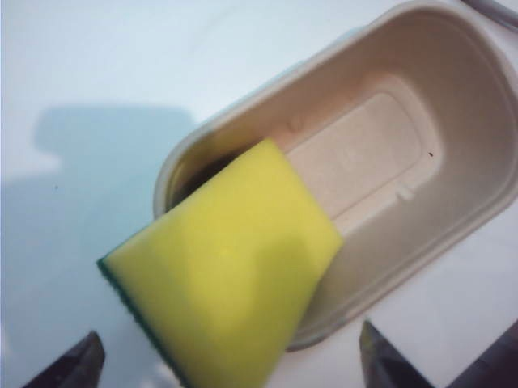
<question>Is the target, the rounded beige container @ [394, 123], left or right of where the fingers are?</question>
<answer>right</answer>
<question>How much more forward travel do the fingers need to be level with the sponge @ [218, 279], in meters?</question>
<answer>0.041 m</answer>
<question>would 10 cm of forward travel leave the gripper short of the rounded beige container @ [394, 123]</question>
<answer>yep</answer>
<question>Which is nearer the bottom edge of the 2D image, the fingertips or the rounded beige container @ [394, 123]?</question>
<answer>the fingertips</answer>
